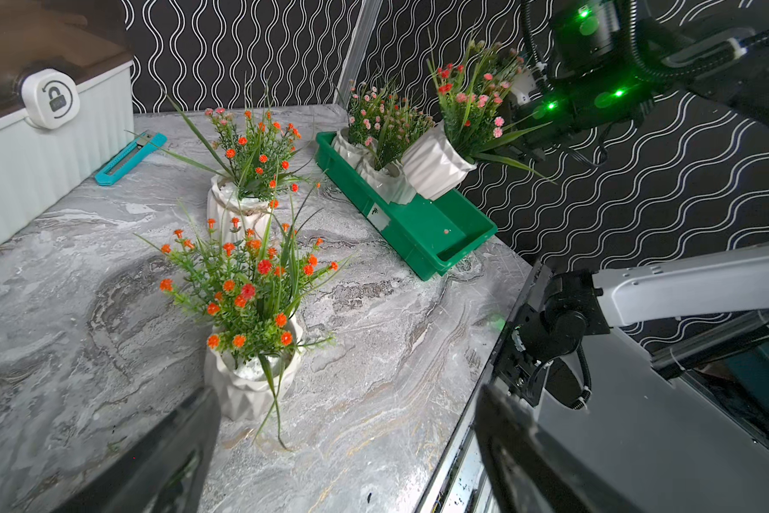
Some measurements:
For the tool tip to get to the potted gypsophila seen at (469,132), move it 17 centimetres right, 3 centimetres up and 36 centimetres forward.
